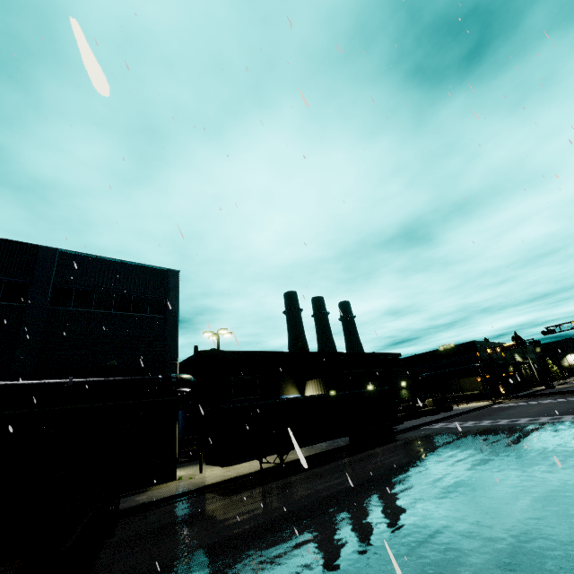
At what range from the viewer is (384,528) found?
7.90 m

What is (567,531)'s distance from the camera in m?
6.44

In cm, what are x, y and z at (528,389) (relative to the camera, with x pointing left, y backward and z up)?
(-5627, -6681, -2391)

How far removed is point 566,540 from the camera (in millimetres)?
6109

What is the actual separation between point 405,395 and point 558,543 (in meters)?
38.1

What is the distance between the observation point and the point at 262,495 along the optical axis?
12922 mm

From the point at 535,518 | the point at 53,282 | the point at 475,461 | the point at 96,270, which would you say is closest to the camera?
the point at 535,518

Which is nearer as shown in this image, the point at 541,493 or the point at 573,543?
the point at 573,543

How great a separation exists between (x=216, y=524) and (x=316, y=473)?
7.16m

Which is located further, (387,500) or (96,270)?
(96,270)

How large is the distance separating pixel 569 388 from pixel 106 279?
249ft

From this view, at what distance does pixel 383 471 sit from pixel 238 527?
782cm

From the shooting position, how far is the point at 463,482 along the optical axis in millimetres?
10742

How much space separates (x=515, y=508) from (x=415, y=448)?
11.4m

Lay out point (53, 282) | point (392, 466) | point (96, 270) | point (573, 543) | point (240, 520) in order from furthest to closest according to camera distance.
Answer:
point (96, 270) → point (53, 282) → point (392, 466) → point (240, 520) → point (573, 543)

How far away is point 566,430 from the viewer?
17.3 metres

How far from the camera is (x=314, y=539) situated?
25.8 ft

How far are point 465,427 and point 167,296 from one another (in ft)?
88.9

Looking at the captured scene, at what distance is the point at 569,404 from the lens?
29328 mm

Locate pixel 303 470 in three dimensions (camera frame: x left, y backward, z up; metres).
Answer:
(-0.98, -16.91, -10.80)

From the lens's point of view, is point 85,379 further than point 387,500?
Yes

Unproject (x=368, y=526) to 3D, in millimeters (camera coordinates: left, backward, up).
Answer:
(-2322, -8211, -6838)

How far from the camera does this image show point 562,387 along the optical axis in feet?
205
